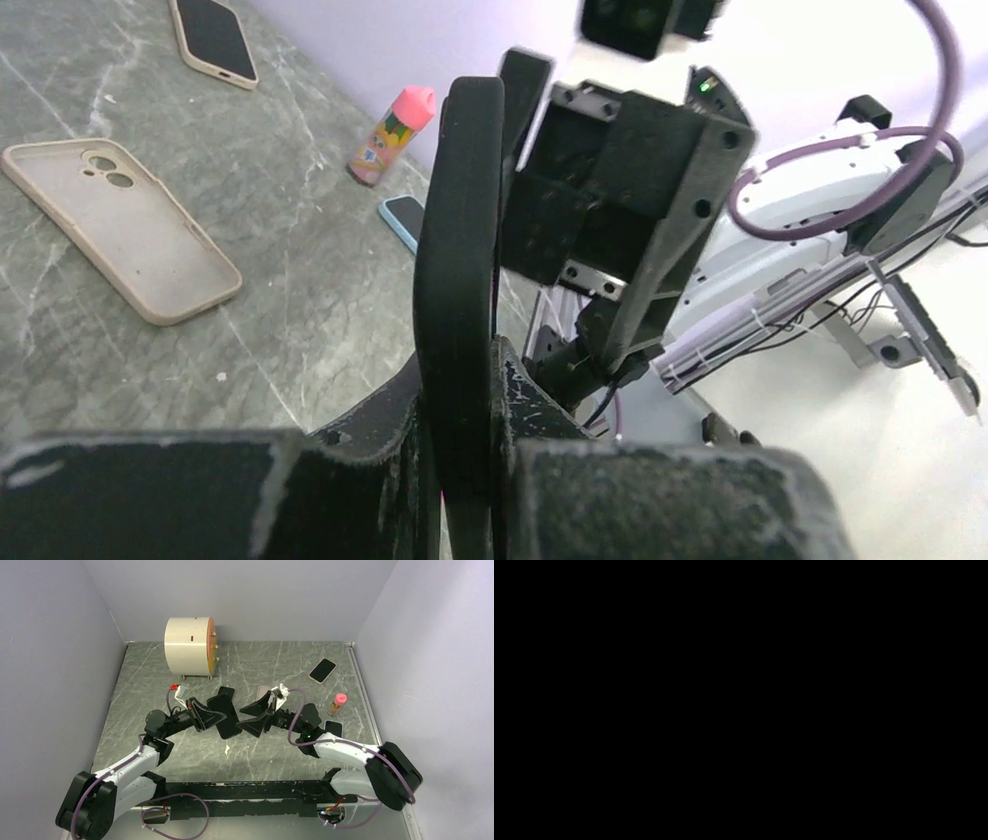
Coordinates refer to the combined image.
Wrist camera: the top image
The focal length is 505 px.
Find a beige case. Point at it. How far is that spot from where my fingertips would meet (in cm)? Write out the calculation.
Where the fingertips would meet: pixel (471, 342), depth ~ 14.9 cm
Beige case: pixel (117, 229), depth ~ 34.1 cm
Ahead = object depth - fingertip depth = 34.1 - 14.9 = 19.2 cm
Right of the fingertips ~ -25.1 cm
Down from the fingertips ~ -5.5 cm
Total distance = sqrt(ahead**2 + right**2 + down**2) = sqrt(19.2**2 + (-25.1)**2 + (-5.5)**2) = 32.1 cm
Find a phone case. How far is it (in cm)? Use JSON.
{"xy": [399, 216], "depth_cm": 59.0}
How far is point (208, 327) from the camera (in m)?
0.347
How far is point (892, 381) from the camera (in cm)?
102.0
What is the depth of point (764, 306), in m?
0.787
